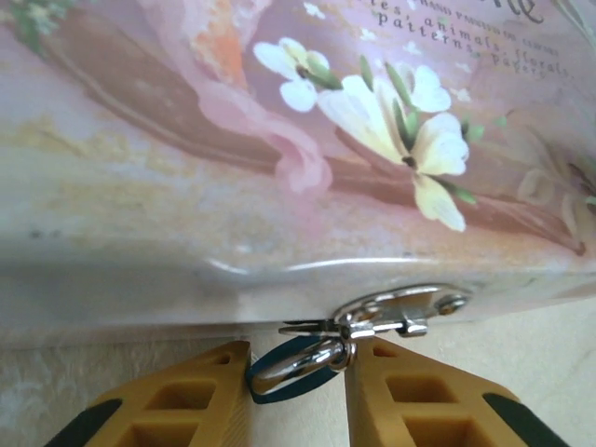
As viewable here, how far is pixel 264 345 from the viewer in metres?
0.117

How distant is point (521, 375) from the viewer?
16.0cm

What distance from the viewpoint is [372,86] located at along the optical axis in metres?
0.053

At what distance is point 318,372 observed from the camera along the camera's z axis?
0.258 ft

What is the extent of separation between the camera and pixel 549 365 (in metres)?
0.170

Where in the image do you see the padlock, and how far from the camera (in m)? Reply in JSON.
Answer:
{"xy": [321, 358], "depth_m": 0.072}

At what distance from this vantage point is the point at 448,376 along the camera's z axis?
69 millimetres

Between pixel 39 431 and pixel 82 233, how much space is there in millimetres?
86

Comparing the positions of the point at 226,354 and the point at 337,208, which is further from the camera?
the point at 226,354

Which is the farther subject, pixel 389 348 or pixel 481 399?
pixel 389 348

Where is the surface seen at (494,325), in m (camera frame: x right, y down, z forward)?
(0.092, 0.048, 0.166)

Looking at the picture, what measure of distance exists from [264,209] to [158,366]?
8.5 cm

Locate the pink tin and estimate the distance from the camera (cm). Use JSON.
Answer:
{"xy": [279, 167], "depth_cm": 4.2}

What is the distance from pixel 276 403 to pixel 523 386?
0.386ft

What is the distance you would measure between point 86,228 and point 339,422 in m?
0.114

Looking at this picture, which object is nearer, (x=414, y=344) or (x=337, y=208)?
(x=337, y=208)

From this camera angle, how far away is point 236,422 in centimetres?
6.6

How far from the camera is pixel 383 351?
8.1 centimetres

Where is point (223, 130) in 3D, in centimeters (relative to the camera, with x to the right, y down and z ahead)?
(-0.8, -1.0, 4.1)

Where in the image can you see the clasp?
[400,312]
